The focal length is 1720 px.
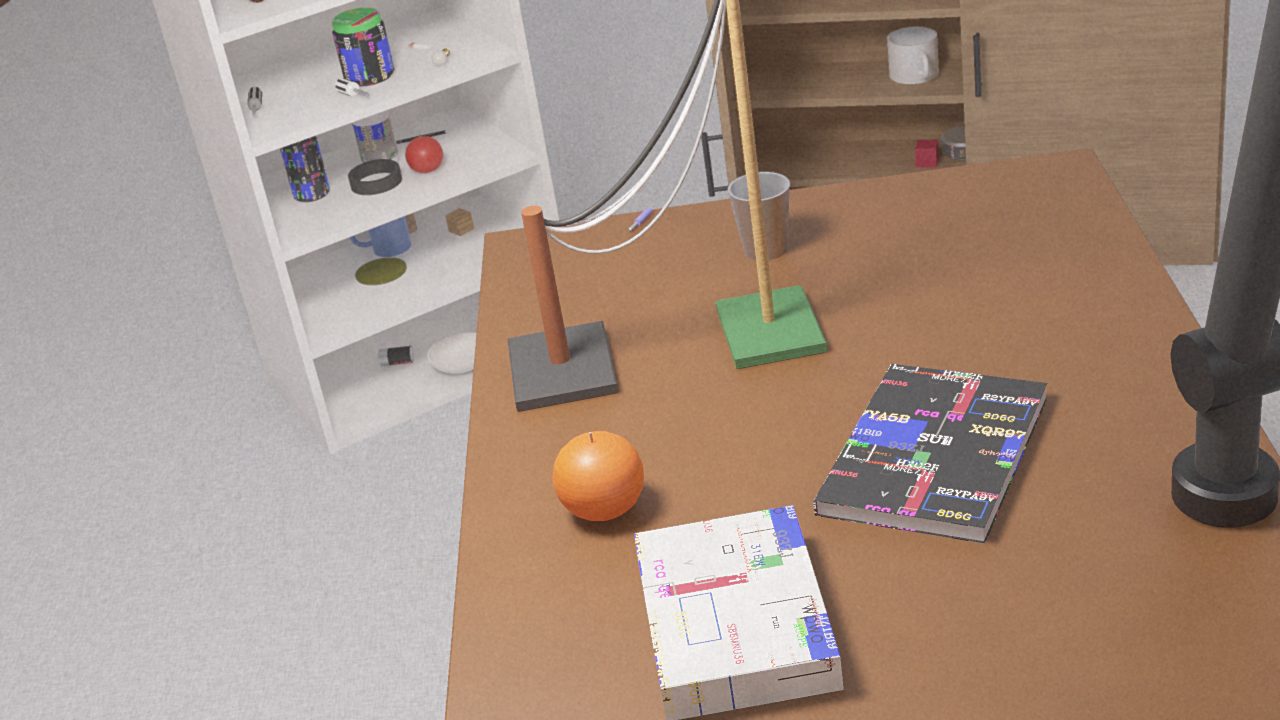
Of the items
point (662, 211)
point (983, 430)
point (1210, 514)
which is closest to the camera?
point (1210, 514)

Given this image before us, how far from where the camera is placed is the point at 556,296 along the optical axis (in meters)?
1.717

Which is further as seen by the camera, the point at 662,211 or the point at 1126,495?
the point at 662,211

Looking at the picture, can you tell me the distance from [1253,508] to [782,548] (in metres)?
0.387

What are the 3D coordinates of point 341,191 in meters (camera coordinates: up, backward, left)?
(0.295, -3.007, 0.522)

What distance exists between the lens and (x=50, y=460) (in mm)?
3156

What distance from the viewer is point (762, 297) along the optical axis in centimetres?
175.1

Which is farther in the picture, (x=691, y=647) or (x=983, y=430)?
(x=983, y=430)

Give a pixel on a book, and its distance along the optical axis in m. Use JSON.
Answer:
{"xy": [933, 453], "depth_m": 1.536}

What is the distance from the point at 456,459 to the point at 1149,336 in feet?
5.078

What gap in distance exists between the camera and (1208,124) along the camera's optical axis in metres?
3.017

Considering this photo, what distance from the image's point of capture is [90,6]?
5330 mm

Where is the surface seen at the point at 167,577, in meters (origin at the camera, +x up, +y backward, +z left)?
(-0.355, -2.807, 0.771)

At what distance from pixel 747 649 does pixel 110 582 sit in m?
1.773

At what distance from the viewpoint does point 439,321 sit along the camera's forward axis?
3.355 meters

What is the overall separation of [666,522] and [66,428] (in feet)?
6.676

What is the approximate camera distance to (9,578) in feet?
9.399

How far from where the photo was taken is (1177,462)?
144.9 centimetres

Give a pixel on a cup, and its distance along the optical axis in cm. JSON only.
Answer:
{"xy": [772, 212], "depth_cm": 186.6}
